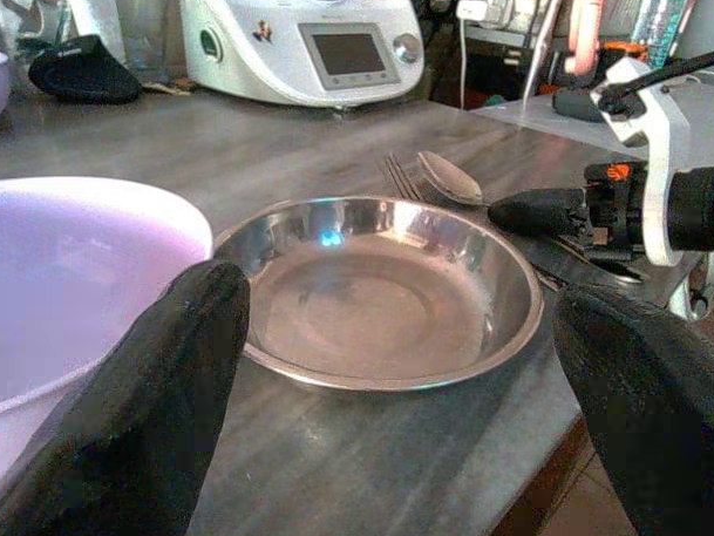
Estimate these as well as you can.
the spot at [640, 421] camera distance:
7 centimeters
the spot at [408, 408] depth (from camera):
20 centimeters
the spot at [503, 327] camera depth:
22 centimeters
